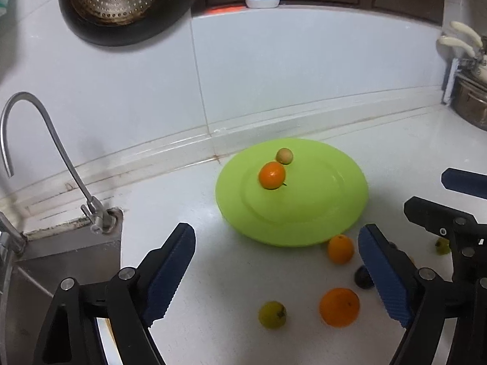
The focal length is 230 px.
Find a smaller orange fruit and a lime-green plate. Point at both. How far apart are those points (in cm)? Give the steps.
Smaller orange fruit: pixel (339, 246), depth ≈ 23.3 cm
Lime-green plate: pixel (322, 199), depth ≈ 31.9 cm
Gap in the image plane ≈ 3.8 cm
Depth gap = 31.9 - 23.3 = 8.6 cm
Distance = √(gap in the image plane² + depth gap²) = √(3.8² + 8.6²) = 9.4 cm
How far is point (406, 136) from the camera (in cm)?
45.6
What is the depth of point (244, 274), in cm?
24.0
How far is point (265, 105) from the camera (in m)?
0.409
